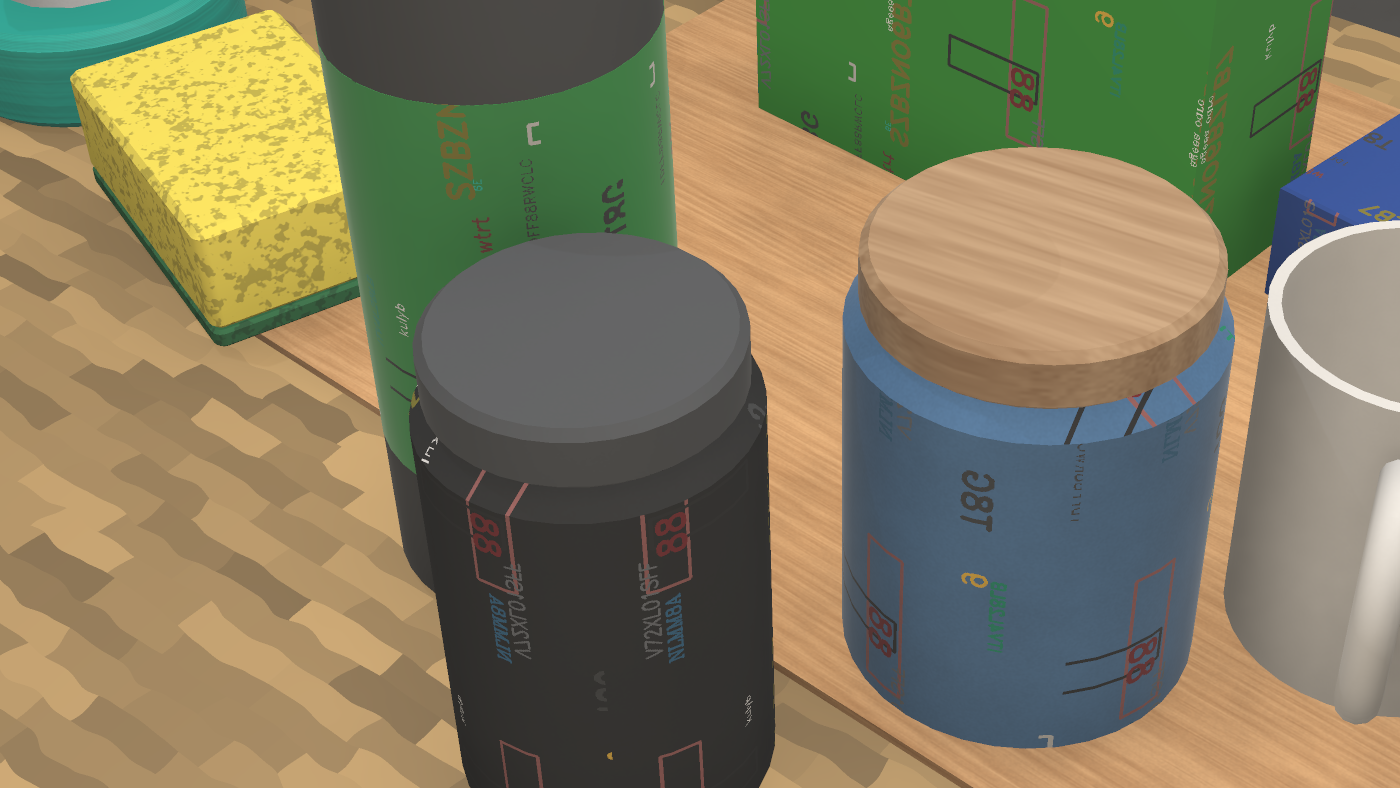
Query: Ranking the jar at [1030, 442] and the sponge at [226, 171] by distance from the camera, which comes out farther?
Result: the sponge
Query: Judge whether the mug at [1325, 478] lies more than 36 centimeters away from the camera. Reply YES or NO.
Result: YES
Query: Quick one: depth of point [1114, 144]? Round it.
Result: approximately 63 centimeters
Query: For this photo, is point [273, 624] or point [586, 153] closer to the camera?
Result: point [586, 153]
Query: What's the distance between the sponge at [226, 171] and the mug at [1325, 478]? Round it.
Result: approximately 32 centimeters
Query: how far away is point [234, 13] from the camera in this shot
Round it.
Result: approximately 77 centimeters
Query: Depth reading at point [703, 248]? Round it.
Result: approximately 68 centimeters
